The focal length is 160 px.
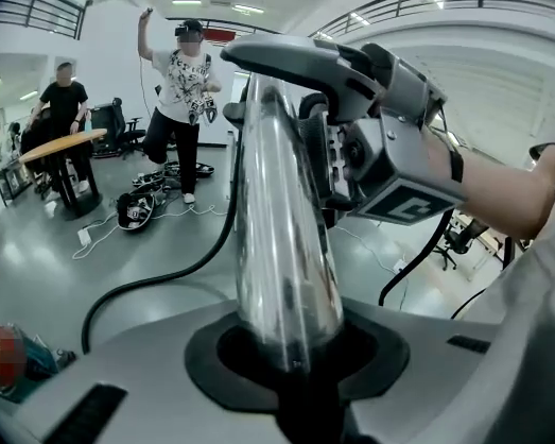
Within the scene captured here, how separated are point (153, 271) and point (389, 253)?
85.75 inches

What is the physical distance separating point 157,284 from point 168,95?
1400 mm

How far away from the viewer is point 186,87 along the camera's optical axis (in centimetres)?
93.4

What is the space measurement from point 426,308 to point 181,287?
1.920 metres

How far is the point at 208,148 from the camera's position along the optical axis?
11.584ft

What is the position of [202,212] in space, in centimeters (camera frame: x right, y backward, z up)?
(-76.2, -155.7, 8.7)

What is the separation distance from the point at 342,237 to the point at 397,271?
659 mm

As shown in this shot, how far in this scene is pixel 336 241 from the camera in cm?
154.6

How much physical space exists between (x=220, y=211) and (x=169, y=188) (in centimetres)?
81.4

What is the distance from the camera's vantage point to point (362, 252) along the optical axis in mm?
1478

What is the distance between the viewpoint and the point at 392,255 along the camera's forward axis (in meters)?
1.500

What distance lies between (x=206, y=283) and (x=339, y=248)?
3.871 ft

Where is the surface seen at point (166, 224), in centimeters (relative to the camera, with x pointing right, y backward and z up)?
(-101.7, -132.6, -3.1)

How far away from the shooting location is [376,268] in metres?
1.319

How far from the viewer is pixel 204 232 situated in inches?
53.38

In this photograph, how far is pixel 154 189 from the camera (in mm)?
1621

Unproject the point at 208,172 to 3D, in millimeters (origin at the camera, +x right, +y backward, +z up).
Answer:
(-1014, -2209, 712)

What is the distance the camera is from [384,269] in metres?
1.315
